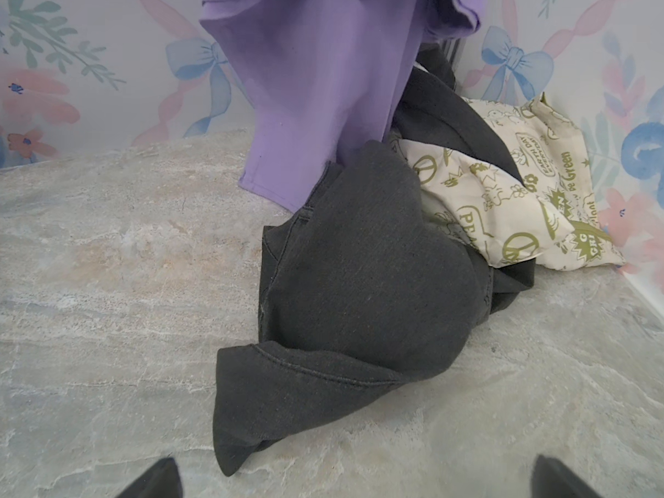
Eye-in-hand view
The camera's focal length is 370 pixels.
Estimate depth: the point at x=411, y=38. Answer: 28.5 cm
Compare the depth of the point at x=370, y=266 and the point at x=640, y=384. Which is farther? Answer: The point at x=640, y=384
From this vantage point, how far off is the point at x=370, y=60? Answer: 27.6 cm
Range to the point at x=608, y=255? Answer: 43.9 cm
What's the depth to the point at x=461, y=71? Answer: 66.1 cm
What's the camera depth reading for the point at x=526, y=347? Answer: 38.0 cm
